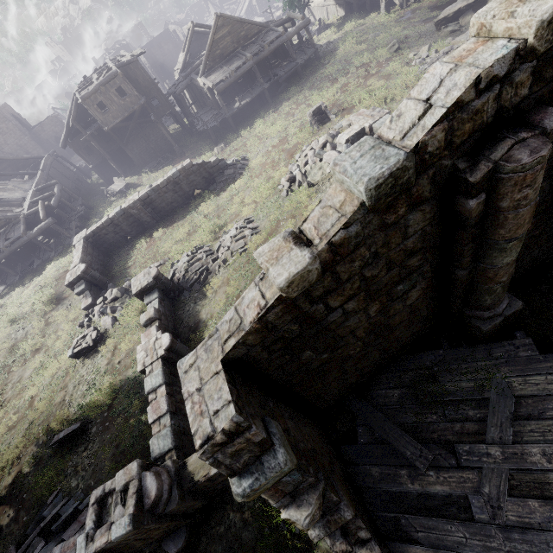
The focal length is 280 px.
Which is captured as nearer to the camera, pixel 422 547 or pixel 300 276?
pixel 300 276

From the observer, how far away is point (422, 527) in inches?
203

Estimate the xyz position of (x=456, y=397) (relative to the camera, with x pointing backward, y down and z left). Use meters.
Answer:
(-5.90, 2.59, -3.85)

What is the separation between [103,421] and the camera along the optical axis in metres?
11.7

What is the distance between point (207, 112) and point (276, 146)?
1465 cm

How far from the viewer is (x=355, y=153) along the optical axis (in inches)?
132

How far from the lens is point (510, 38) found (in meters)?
2.91

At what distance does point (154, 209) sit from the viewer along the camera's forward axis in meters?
22.0

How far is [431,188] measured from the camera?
11.8ft

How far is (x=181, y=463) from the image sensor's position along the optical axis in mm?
7141

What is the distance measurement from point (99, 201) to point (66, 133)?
7607 mm

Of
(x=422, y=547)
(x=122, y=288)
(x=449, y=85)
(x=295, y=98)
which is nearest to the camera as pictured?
(x=449, y=85)

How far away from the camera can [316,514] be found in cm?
413

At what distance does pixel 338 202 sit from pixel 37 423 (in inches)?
685

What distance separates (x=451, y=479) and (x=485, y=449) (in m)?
0.86

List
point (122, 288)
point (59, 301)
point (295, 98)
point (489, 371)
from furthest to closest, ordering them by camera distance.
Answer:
1. point (295, 98)
2. point (59, 301)
3. point (122, 288)
4. point (489, 371)

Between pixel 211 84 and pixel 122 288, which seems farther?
pixel 211 84

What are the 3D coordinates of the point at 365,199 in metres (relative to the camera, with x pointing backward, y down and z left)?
(-3.19, -0.89, -1.02)

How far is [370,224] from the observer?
11.5 ft

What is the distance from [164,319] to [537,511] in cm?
1286

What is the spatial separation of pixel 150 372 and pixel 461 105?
11508 millimetres

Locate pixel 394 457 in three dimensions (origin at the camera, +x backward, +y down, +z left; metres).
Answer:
(-5.94, 3.89, -2.53)
